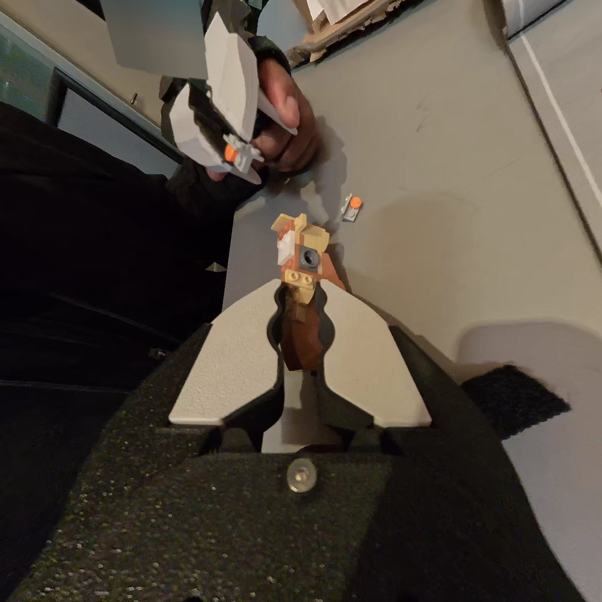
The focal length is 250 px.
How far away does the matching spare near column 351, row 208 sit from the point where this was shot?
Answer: approximately 18.6 cm
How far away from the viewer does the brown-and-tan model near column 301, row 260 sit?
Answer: approximately 14.5 cm
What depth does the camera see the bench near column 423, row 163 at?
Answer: approximately 16.2 cm
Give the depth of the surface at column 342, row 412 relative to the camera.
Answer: approximately 6.9 cm
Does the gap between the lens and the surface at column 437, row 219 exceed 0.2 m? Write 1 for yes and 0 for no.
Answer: 0
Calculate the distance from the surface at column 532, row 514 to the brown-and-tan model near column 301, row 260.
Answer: approximately 12.4 cm
